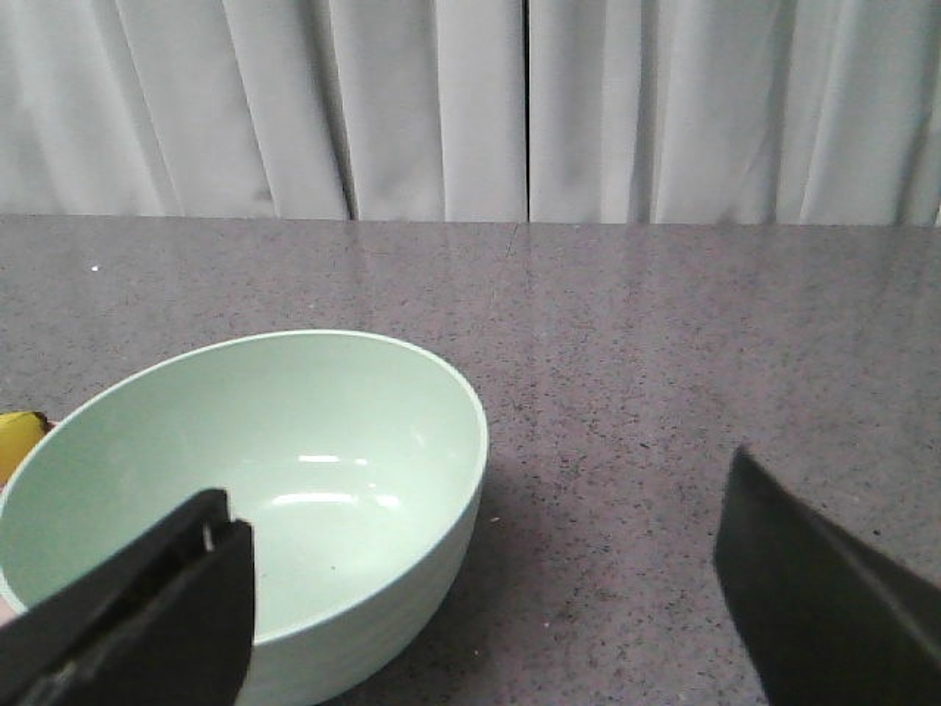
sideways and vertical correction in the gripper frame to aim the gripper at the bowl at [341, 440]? Left: 7.4 cm / down: 12.7 cm
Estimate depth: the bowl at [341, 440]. 40.6 cm
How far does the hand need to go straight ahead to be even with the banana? 28.9 cm
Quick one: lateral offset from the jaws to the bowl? Left: 7.4 cm
